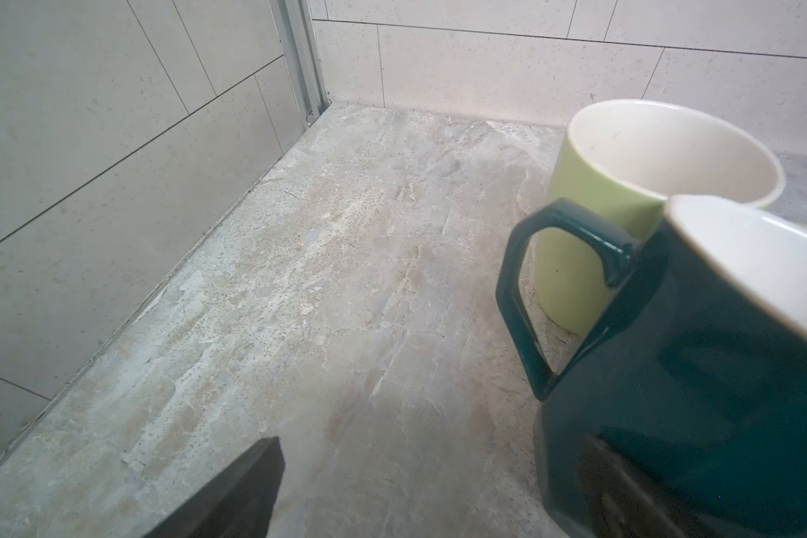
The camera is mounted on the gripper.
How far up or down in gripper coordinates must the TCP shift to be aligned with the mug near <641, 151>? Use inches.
2.5 inches up
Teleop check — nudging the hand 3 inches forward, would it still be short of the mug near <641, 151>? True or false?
True
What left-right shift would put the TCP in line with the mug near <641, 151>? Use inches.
4.3 inches to the right
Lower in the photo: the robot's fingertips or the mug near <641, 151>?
The robot's fingertips
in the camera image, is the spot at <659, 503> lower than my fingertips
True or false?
True
